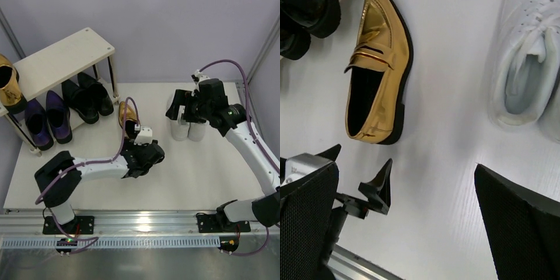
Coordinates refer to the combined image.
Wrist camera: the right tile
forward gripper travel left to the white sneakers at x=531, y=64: 20.3 centimeters
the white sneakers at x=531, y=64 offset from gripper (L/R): right 17.2 centimeters
